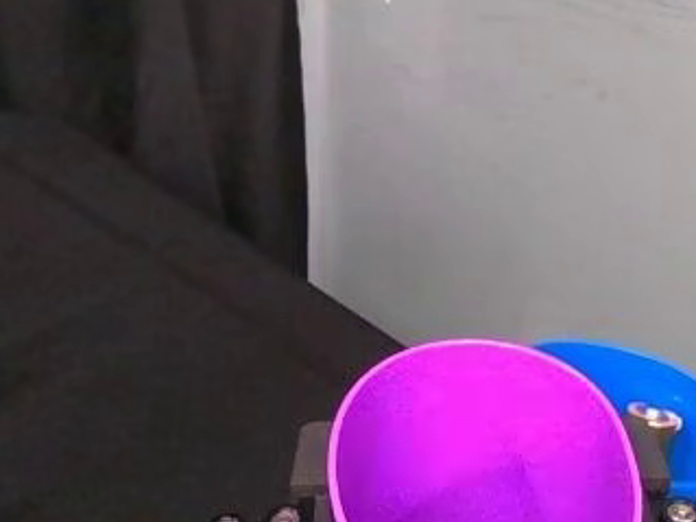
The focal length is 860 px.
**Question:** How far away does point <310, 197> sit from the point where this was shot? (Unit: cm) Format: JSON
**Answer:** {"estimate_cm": 105.8}

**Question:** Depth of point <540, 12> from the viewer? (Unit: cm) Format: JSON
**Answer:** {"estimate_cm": 68.3}

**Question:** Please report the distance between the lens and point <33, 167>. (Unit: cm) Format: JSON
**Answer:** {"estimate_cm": 70.7}

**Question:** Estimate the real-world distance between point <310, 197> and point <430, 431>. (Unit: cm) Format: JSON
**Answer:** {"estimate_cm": 89.5}

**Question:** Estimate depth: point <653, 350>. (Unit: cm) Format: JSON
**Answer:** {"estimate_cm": 75.3}

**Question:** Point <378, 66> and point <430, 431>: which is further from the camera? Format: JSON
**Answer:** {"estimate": "point <378, 66>"}

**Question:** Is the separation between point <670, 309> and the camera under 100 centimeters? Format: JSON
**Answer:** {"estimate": true}

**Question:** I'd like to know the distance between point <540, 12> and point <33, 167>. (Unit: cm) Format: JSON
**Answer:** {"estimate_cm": 43.1}

